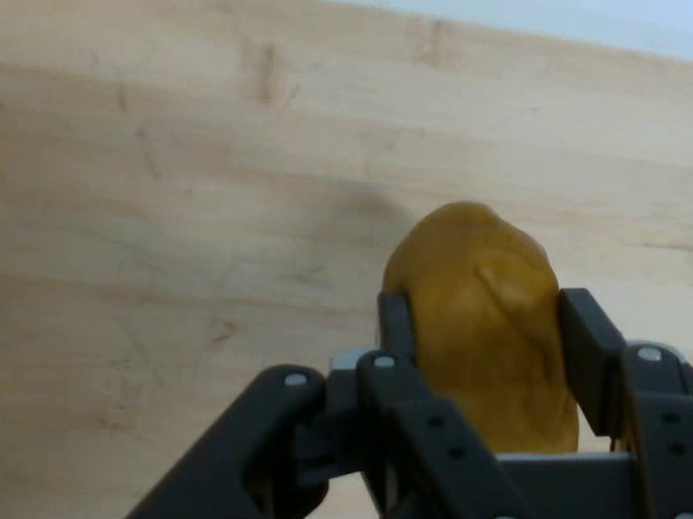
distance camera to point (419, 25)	30.6 cm
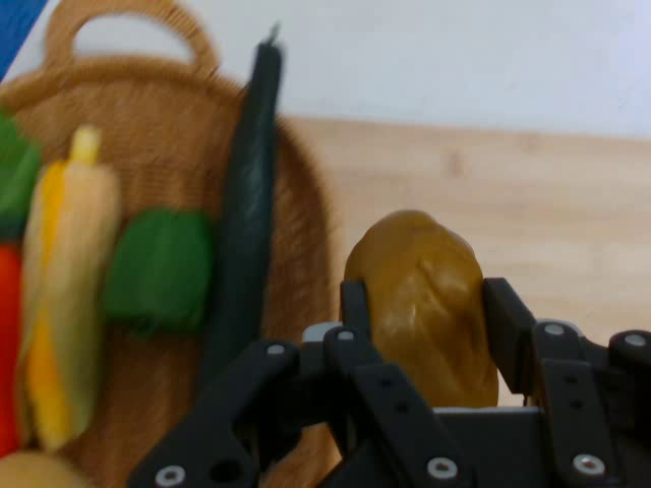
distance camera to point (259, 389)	12.9 cm
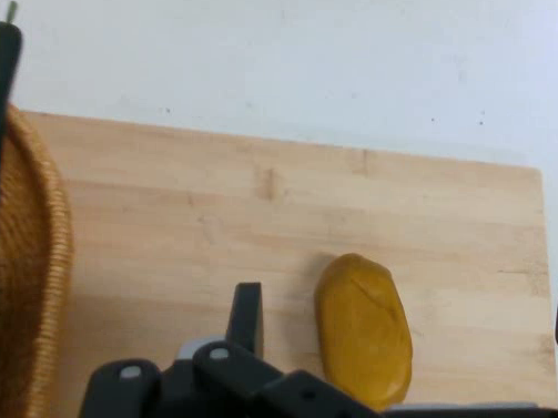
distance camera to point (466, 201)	45.4 cm
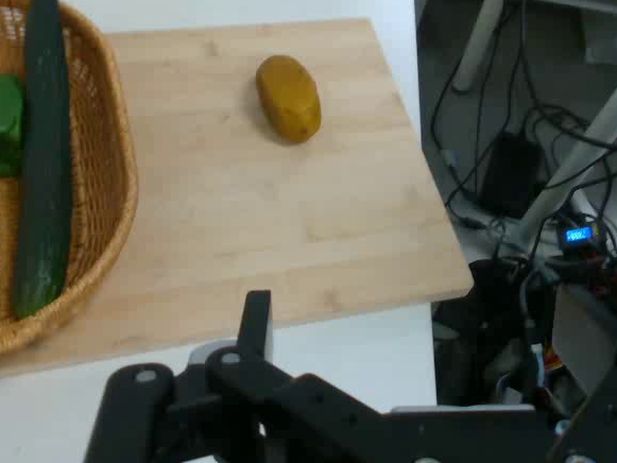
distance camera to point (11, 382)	49.2 cm
